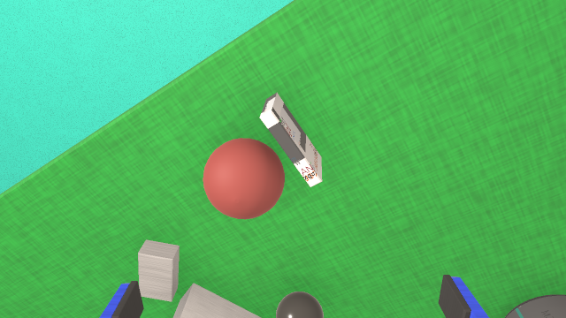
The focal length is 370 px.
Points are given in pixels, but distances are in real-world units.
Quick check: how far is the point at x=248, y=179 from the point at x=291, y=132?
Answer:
41 mm
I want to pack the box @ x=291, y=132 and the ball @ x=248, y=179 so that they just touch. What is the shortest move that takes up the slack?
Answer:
10 mm
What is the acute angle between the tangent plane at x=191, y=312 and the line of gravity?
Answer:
0°
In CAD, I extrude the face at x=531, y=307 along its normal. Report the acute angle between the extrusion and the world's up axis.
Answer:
90°
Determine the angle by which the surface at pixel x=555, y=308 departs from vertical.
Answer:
0°
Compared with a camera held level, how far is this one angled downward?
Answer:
62°
